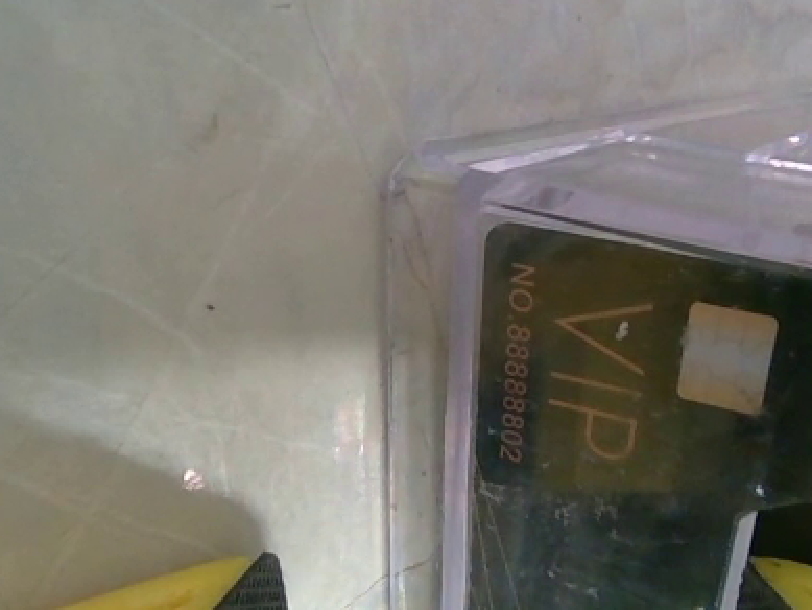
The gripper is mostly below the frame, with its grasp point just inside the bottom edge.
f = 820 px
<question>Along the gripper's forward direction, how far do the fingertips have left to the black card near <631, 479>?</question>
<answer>0.5 centimeters</answer>
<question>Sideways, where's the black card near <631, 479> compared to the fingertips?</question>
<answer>Right by 1.5 centimeters</answer>
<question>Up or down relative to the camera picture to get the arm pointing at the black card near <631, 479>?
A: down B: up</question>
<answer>B</answer>
